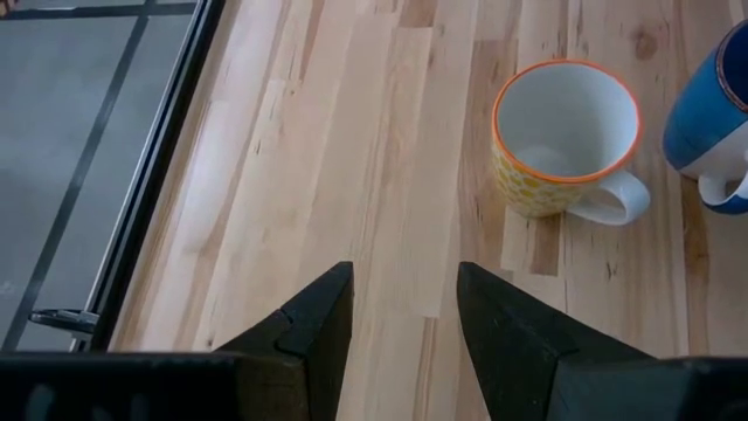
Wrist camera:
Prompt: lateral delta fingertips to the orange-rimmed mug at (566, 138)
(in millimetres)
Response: Right 140 mm

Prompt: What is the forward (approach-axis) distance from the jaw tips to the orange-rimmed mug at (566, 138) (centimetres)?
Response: 20.6 cm

